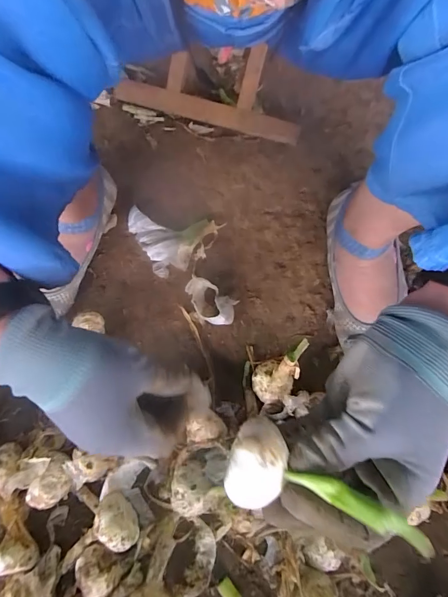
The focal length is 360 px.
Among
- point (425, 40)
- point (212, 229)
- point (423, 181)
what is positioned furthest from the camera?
point (212, 229)

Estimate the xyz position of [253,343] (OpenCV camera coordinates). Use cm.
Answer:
(3.8, 5.7, 46.0)

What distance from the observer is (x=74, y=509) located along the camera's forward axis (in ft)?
1.301

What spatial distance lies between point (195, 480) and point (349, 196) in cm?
36.5

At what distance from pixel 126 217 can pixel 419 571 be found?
0.540 metres

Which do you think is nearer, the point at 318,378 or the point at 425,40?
the point at 425,40

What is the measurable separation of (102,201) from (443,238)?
0.380 m

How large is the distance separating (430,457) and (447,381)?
42 millimetres

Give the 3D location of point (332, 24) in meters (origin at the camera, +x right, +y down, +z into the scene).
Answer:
(0.069, -0.175, 0.232)

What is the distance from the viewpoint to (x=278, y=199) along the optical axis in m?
0.522

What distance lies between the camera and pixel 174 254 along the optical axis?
485mm

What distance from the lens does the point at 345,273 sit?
16.95 inches

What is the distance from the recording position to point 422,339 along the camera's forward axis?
0.206m

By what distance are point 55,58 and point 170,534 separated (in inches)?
16.04

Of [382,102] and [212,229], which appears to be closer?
[212,229]

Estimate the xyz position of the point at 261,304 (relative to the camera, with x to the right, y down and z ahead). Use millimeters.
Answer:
(48, 8, 468)

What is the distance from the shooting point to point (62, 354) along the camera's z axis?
0.717 feet

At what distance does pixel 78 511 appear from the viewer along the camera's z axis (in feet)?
1.299

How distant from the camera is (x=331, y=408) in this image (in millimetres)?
239

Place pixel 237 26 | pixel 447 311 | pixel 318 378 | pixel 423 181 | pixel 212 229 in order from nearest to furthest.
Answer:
pixel 447 311, pixel 423 181, pixel 237 26, pixel 318 378, pixel 212 229

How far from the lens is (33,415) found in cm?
43.1

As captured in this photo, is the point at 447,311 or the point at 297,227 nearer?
the point at 447,311

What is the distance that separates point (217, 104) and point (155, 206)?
19.0 centimetres
